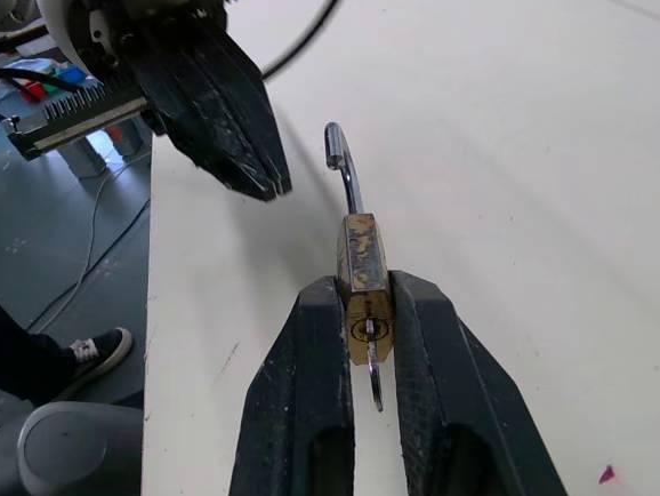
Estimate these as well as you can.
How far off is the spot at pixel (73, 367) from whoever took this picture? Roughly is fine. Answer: roughly 98 cm
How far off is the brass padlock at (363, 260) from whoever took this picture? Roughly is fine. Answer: roughly 10 cm
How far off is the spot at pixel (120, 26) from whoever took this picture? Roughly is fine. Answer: roughly 13 cm
